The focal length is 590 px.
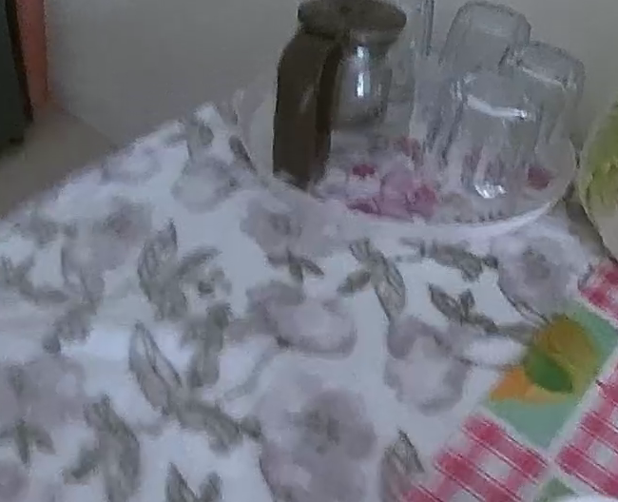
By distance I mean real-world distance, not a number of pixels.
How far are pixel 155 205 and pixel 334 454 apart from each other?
0.22 meters

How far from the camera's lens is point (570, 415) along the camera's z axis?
0.28m

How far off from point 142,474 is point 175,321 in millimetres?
93

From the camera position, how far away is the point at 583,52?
1.507 feet

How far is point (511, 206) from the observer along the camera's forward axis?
38.9 cm

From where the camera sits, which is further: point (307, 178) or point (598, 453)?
point (307, 178)

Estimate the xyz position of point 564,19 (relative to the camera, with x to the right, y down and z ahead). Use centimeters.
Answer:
(21.1, -21.6, 45.9)

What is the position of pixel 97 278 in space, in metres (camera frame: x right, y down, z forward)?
(-0.134, 0.012, 0.352)

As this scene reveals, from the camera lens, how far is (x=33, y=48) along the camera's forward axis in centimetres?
121.2

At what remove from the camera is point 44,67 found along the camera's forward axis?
1273 mm

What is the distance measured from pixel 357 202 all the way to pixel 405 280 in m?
0.08

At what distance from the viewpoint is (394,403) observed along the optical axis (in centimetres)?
29.1

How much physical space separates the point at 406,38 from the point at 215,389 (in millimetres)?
277

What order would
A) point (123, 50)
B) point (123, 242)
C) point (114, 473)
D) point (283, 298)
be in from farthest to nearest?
point (123, 50) → point (123, 242) → point (283, 298) → point (114, 473)

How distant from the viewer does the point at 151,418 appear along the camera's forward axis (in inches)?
11.11

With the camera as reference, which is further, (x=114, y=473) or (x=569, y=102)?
(x=569, y=102)

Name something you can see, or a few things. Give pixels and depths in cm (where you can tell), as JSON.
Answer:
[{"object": "small glass pot", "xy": [334, 84]}, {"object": "grey floral cloth", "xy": [67, 336], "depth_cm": 31.9}]

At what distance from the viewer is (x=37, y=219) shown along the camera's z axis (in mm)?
394
